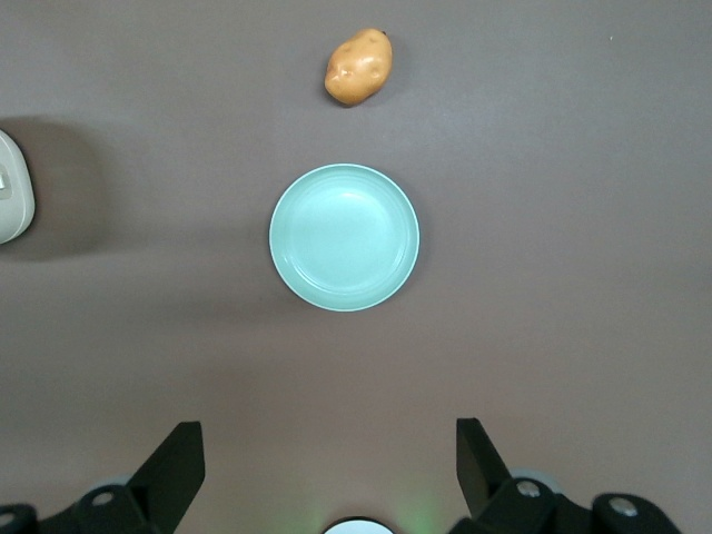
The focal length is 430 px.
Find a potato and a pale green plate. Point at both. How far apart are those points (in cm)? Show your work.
Potato: pixel (358, 68), depth ≈ 49.0 cm
Pale green plate: pixel (344, 236), depth ≈ 57.1 cm
Gap across the image ≈ 18.8 cm
Depth gap = 57.1 - 49.0 = 8.1 cm
Total distance = √(gap across the image² + depth gap²) = √(18.8² + 8.1²) = 20.5 cm
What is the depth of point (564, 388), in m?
0.629
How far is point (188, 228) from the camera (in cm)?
57.8
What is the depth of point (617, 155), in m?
0.554
